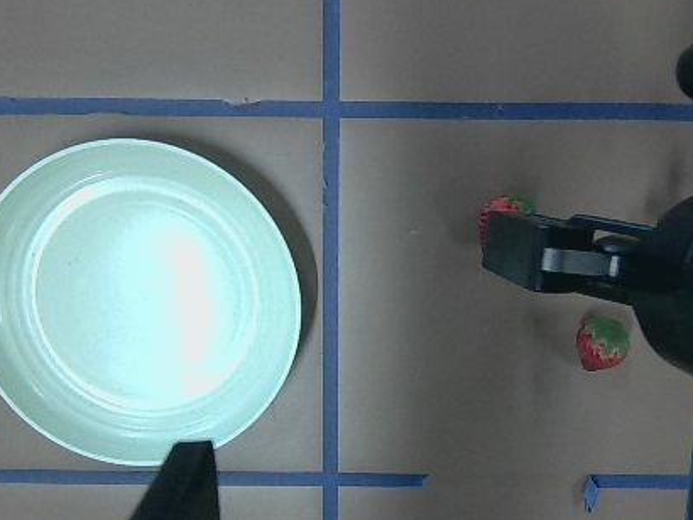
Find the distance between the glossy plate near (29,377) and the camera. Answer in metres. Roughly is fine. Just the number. 0.50
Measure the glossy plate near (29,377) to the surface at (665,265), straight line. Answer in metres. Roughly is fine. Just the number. 0.39
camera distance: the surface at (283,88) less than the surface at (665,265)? No.
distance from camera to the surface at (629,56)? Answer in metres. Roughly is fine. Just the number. 0.45
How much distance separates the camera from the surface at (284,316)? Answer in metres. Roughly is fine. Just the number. 0.48
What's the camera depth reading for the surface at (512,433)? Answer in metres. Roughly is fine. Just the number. 0.50
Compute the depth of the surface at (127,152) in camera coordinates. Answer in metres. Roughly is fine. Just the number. 0.47
